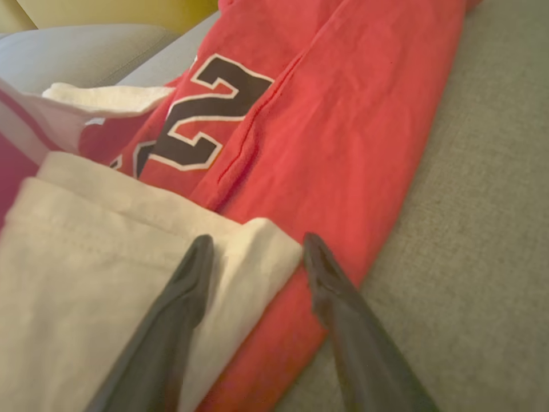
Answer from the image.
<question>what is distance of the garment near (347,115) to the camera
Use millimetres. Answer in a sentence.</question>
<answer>From the viewpoint of this photo, the garment near (347,115) is 138 millimetres away.</answer>
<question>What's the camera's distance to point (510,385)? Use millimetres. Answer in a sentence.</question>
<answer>In this image, the depth of point (510,385) is roughly 84 millimetres.</answer>
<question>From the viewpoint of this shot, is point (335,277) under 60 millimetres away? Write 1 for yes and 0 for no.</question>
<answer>0</answer>
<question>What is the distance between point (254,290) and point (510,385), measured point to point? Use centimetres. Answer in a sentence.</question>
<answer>Point (510,385) lies at a distance from point (254,290) of about 8.4 centimetres.</answer>
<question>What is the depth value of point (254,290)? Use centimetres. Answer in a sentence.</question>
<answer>From where the picture was taken, point (254,290) is about 9.7 centimetres away.</answer>
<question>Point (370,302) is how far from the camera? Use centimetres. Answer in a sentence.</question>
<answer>Point (370,302) appears at a camera distance of 10.0 centimetres.</answer>
